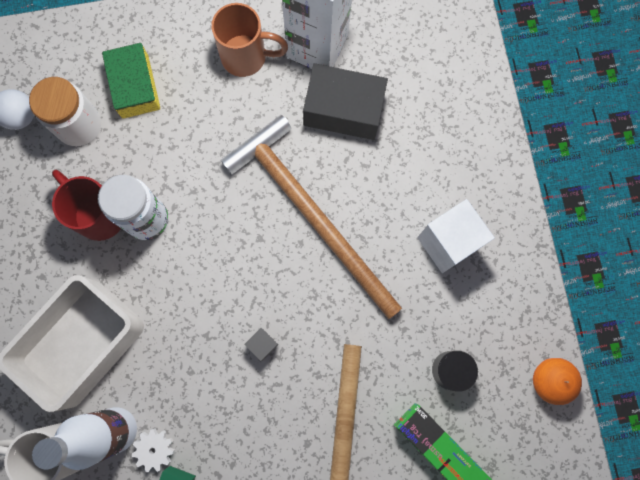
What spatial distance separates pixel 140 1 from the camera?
3.306 feet

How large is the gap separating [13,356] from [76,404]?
10.4cm

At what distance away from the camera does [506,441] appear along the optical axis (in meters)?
0.90

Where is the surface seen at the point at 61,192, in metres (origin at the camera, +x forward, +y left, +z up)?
(0.876, 0.343, 0.063)

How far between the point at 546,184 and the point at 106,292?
3.799ft

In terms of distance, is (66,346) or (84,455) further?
(66,346)

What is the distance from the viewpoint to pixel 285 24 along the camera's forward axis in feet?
2.92

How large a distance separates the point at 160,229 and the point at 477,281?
452 mm

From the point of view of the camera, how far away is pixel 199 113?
97.6cm

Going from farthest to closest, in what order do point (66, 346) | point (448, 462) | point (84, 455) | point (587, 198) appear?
point (587, 198) > point (66, 346) > point (448, 462) > point (84, 455)

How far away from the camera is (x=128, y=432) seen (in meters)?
0.85

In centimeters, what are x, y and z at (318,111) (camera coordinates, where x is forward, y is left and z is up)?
(91.5, 0.2, 17.8)

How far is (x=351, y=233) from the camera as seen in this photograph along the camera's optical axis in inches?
37.25

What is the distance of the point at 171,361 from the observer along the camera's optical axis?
2.990 feet

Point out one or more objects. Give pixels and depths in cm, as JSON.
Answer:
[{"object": "sponge", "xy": [131, 80], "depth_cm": 94.1}, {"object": "bin", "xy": [70, 344], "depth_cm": 91.1}]

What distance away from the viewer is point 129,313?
2.900 ft

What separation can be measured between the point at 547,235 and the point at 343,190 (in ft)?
0.99

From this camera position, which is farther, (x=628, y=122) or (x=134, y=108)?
(x=628, y=122)
